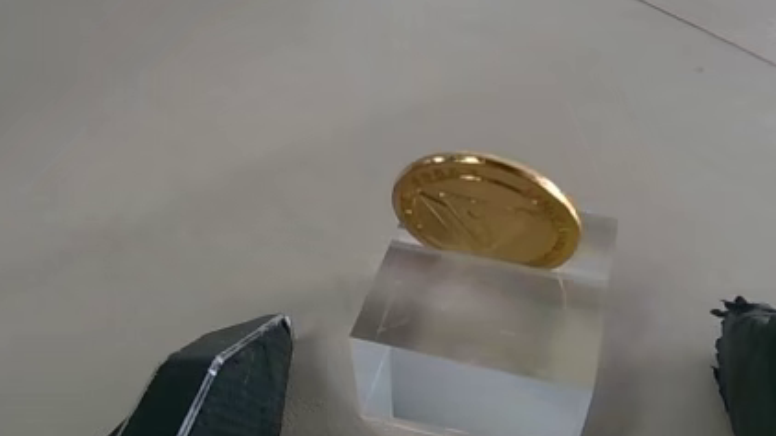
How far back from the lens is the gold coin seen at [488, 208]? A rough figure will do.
about 0.10 m
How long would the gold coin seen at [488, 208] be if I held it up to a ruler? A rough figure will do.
about 0.03 m
